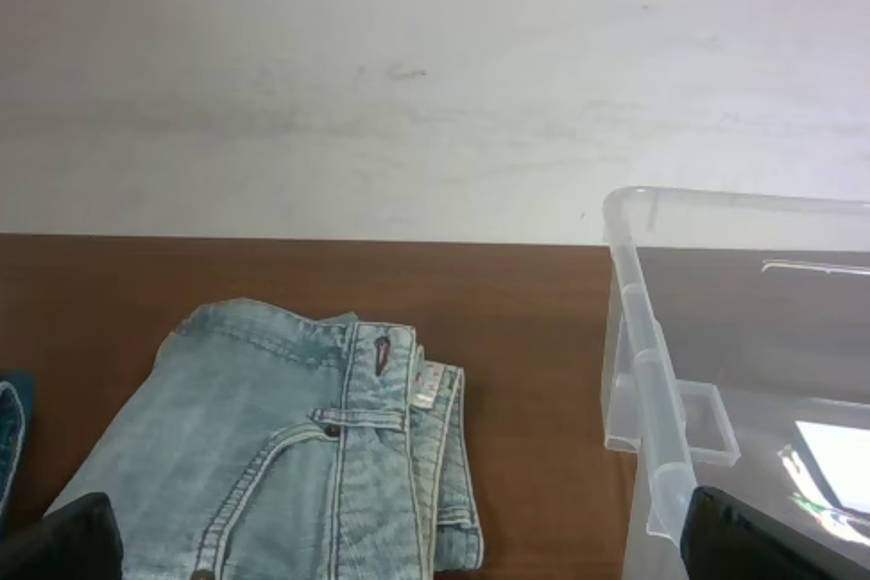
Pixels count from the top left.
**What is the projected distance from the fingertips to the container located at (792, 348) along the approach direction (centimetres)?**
26.4 centimetres or so.

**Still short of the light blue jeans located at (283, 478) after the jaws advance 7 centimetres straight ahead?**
yes

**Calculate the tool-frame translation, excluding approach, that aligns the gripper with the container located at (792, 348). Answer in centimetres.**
It's 25.6 centimetres to the right and 11.4 centimetres down in the gripper's frame.

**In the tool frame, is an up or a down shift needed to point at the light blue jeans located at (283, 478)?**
It's down in the gripper's frame.

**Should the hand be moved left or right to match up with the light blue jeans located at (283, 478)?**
That's left.

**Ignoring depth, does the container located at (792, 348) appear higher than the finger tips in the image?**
Yes.

